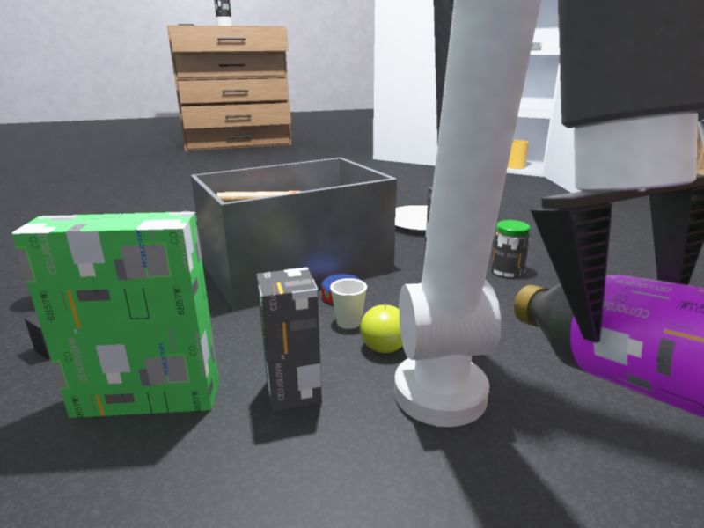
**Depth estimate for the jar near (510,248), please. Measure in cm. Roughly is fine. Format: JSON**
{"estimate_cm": 106}

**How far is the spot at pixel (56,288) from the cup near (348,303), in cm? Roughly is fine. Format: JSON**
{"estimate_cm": 45}

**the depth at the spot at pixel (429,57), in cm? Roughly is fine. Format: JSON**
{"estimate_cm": 198}

